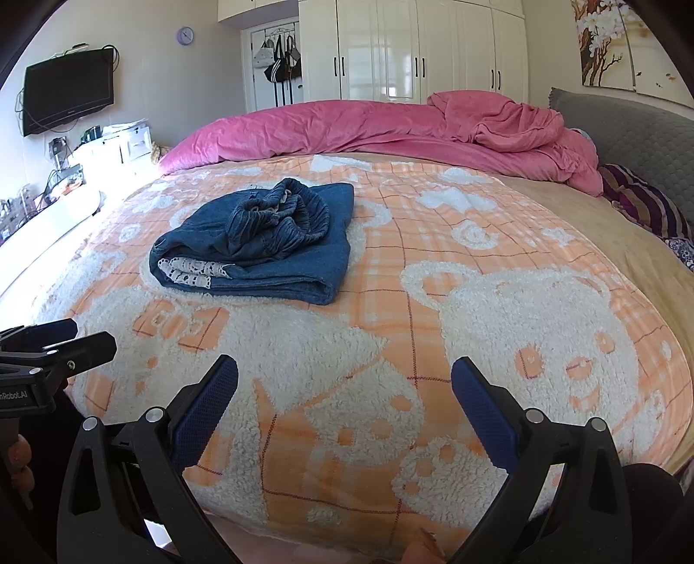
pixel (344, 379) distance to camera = 6.0 in
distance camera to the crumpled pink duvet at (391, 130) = 29.8 in
